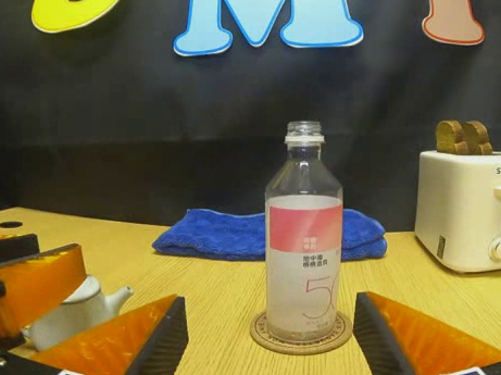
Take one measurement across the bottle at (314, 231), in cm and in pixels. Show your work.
True size ≈ 5.6 cm
Edge pixels: (266, 231), (341, 231)
Size in pixels = 341 − 266 = 75 px
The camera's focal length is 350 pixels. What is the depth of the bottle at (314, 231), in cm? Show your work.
Distance from the camera = focal length × true size ÷ size in pixels = 350 × 5.6 ÷ 75 = 26.1 cm
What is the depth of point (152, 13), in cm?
65.7
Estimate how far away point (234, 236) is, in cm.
52.0
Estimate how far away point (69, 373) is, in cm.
6.6
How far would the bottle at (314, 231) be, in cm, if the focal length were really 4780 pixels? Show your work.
Distance from the camera = focal length × true size ÷ size in pixels = 4780 × 5.6 ÷ 75 = 356.9 cm
